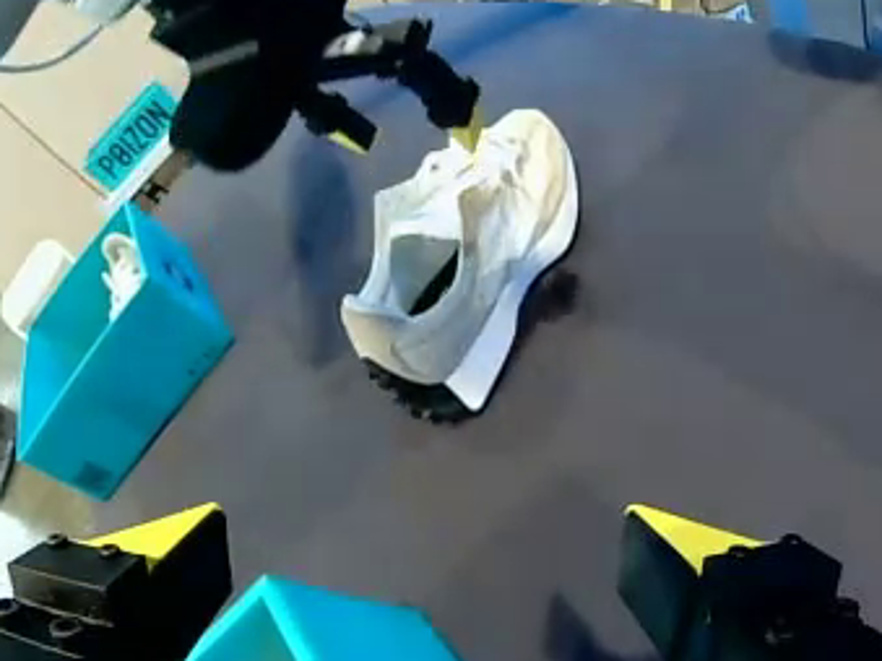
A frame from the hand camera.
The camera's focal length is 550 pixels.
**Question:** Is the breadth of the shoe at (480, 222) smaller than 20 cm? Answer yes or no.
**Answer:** yes

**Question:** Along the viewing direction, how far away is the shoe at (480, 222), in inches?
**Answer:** around 15.0 in

